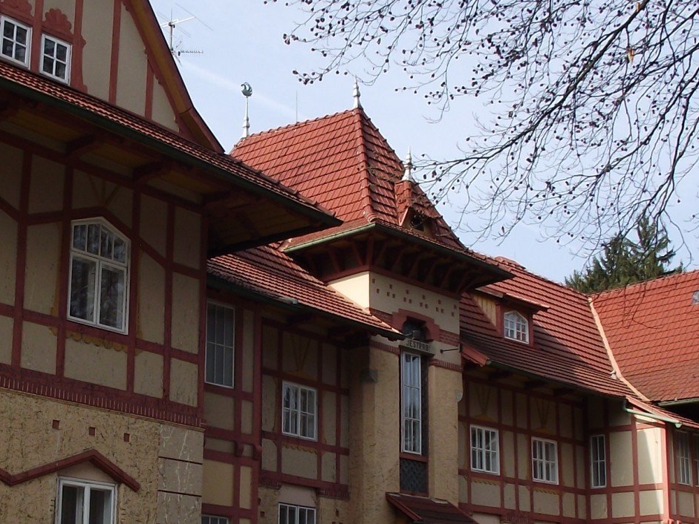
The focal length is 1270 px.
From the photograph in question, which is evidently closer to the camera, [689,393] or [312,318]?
[312,318]

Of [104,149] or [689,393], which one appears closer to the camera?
[104,149]

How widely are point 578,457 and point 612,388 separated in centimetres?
198

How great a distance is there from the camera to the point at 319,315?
906 inches

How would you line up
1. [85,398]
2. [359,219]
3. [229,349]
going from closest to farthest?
[85,398] → [229,349] → [359,219]

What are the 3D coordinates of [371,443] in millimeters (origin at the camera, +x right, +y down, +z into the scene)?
(410, 3478, 24364)

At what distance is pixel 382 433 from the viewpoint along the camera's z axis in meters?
24.6

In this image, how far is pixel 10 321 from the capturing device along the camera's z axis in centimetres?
1583

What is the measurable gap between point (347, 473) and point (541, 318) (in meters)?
12.4

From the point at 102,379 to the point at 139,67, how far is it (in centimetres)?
480

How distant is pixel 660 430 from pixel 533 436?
3.39m

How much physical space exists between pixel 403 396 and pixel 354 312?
2.46 m

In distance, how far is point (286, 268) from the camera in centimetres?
2472

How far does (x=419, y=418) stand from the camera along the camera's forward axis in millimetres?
26030

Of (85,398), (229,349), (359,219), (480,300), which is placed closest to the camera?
(85,398)

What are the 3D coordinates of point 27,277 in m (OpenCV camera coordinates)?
(-4.18, 0.19, 16.24)

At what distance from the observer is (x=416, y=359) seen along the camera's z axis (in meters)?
26.1

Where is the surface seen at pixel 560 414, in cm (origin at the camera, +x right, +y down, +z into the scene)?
(527, 387, 3270)

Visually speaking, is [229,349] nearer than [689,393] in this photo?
Yes

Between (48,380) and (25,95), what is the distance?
368 cm

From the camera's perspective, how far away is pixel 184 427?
59.0 ft

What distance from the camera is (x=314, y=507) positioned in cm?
2334

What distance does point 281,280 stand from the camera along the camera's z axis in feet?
76.9
